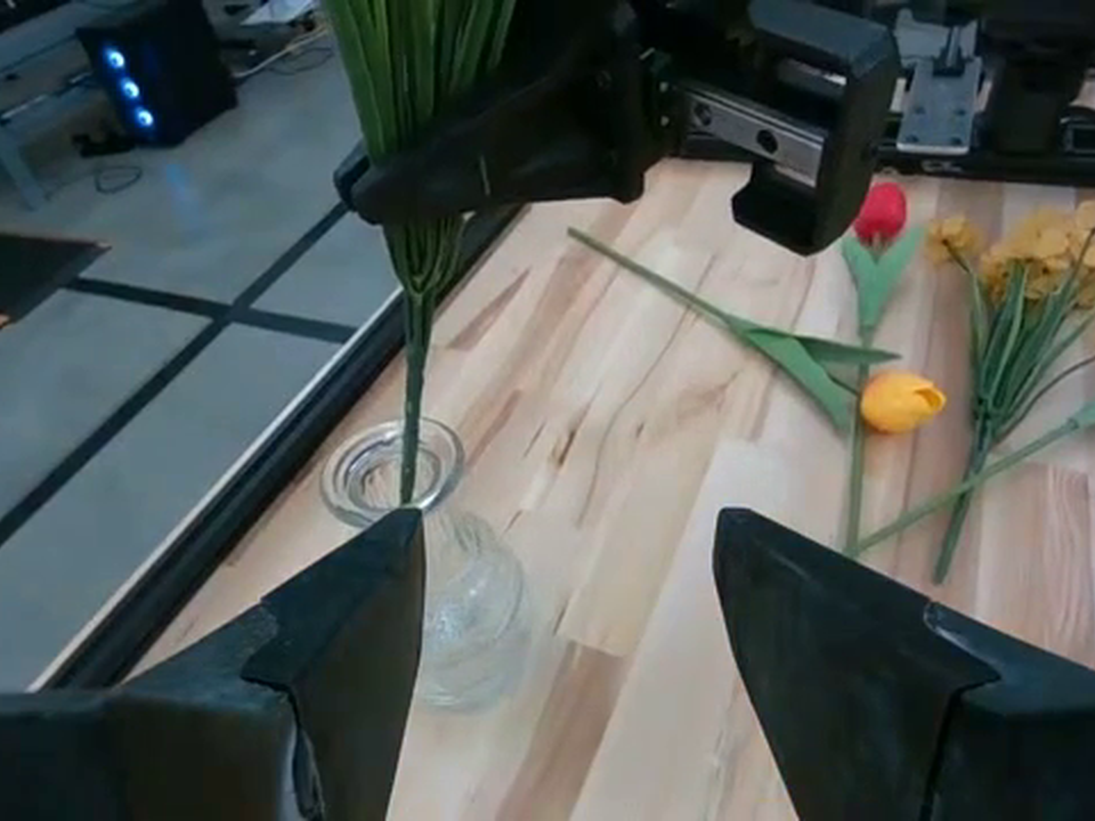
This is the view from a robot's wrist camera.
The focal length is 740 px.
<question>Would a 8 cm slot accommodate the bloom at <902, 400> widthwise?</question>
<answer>yes</answer>
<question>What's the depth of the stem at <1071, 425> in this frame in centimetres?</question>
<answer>Estimated at 38.3 cm.</answer>
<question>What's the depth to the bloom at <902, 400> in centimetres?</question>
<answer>Maybe 38.6 cm.</answer>
